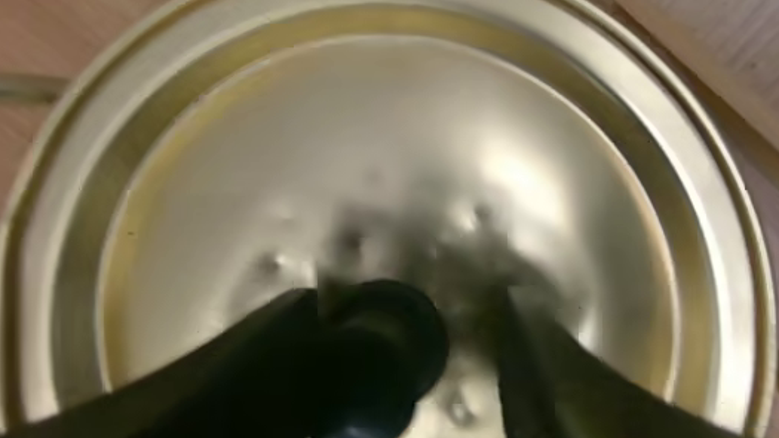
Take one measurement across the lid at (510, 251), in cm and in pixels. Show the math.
True span ~ 16.1 cm
Endpoints: (39, 140), (771, 313)
Apparent span = sqrt((771 - 39)**2 + (313 - 140)**2) = 752 px
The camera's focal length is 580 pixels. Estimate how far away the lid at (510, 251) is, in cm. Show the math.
Depth = focal length * true span / apparent span = 580 * 16.1 / 752 = 12.4 cm
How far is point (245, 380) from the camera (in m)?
0.09
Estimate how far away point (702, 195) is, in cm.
12.3
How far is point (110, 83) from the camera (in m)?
0.12
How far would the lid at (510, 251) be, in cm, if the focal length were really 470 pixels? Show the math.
Depth = focal length * true span / apparent span = 470 * 16.1 / 752 = 10.1 cm
